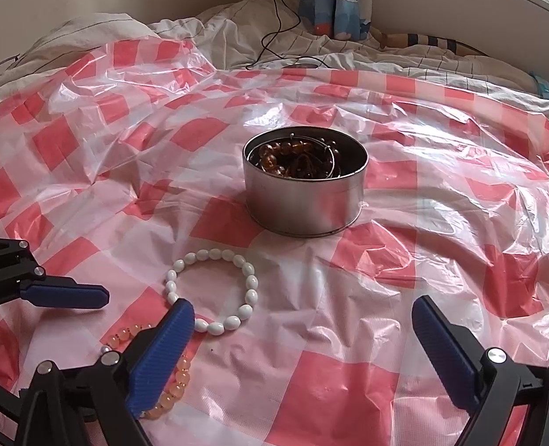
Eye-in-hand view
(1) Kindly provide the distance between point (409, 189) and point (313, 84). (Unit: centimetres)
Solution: Close to 31.5 cm.
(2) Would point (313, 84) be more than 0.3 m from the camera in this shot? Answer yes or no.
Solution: Yes
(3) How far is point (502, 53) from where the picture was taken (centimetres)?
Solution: Point (502, 53) sits about 57.5 cm away.
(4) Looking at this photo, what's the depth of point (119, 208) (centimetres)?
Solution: Around 25.1 cm.
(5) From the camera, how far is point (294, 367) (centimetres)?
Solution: The camera is 12.2 cm from point (294, 367).
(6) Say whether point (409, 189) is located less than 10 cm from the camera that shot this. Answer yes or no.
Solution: No
